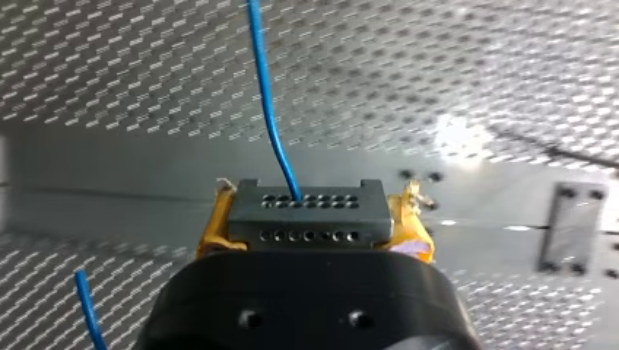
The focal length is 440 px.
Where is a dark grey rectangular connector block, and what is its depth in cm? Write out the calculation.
Pixel: (340, 216)
Edges: (231, 214), (389, 214)
Apparent size = 389 - 231 = 158 px
Real size ≈ 4.1 cm
Depth = focal length · real size / apparent size = 440 · 4.1 / 158 = 11.4 cm
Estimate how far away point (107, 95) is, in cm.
42.7
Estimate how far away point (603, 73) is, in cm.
43.1
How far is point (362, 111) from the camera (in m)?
0.435
